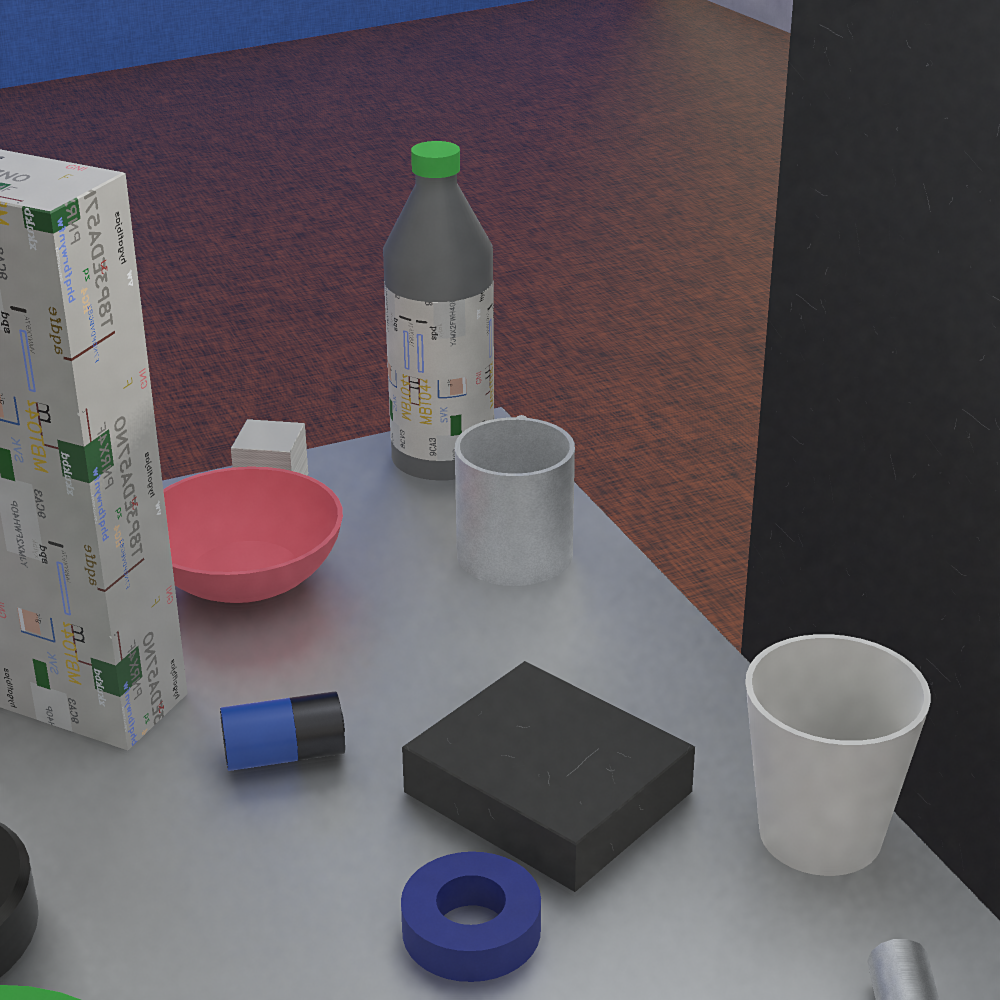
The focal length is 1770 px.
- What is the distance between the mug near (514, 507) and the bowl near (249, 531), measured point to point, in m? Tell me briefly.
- My estimate is 0.179 m.
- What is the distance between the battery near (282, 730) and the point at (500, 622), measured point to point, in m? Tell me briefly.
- My estimate is 0.176 m.
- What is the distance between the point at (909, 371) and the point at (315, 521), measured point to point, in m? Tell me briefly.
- My estimate is 0.412 m.
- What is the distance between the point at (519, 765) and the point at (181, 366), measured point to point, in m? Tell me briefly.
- My estimate is 1.889 m.
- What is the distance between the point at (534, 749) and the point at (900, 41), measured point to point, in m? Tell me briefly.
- My estimate is 0.531 m.
